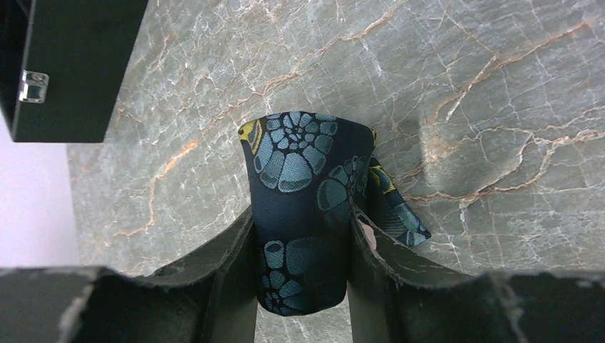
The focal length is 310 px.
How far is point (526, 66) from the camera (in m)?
0.123
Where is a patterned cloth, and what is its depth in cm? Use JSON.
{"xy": [316, 171], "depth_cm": 10.5}
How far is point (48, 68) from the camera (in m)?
0.264
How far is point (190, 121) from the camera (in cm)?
25.2
